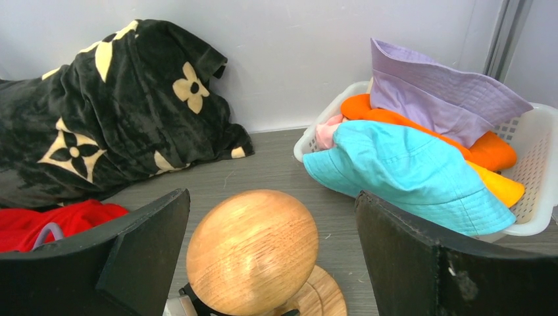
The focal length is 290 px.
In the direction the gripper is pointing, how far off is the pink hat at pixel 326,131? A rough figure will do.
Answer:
11 inches.
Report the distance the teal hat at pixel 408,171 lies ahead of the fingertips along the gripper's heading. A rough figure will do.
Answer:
5 inches.
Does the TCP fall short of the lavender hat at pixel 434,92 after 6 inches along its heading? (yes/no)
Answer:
Yes.
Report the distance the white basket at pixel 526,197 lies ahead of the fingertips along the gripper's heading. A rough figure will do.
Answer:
5 inches.
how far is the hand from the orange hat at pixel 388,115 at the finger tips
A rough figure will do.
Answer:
14 inches.
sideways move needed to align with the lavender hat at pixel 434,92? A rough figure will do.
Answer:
Right 9 inches.
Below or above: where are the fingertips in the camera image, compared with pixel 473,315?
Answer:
Above.
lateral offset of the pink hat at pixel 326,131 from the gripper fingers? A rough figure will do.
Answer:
Right 4 inches.
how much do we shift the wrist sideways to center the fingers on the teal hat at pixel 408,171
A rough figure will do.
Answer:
Right 7 inches.
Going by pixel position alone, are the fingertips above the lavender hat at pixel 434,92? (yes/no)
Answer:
No.
